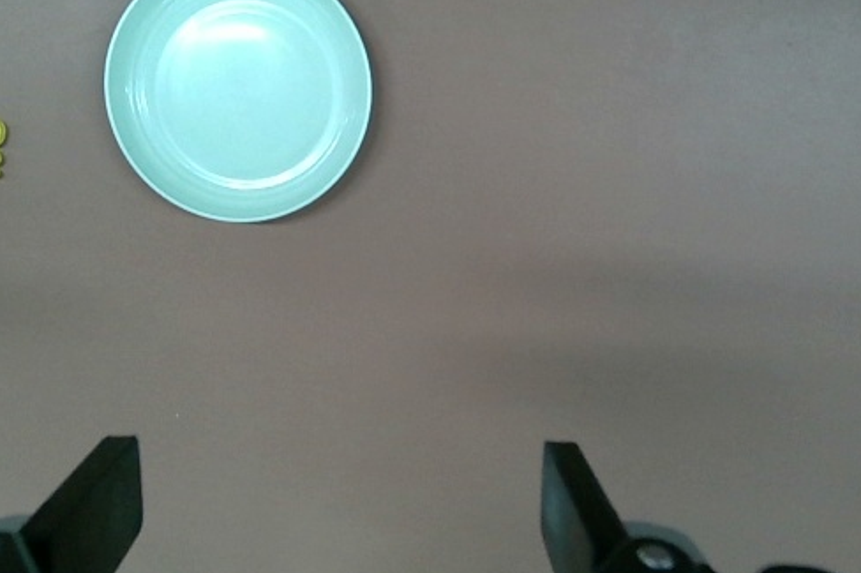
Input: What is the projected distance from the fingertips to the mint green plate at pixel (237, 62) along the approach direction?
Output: Estimated 37.9 cm.
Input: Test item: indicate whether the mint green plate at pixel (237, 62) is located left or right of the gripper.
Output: Left, no doubt.
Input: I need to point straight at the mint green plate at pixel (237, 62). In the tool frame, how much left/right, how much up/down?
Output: The gripper should go 10.5 cm to the left and 12.8 cm up.
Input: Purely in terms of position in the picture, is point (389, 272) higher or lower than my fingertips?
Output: In the picture, point (389, 272) appears higher than the fingertips.
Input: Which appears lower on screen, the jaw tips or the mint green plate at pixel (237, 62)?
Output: In the image, the jaw tips appear lower than the mint green plate at pixel (237, 62).
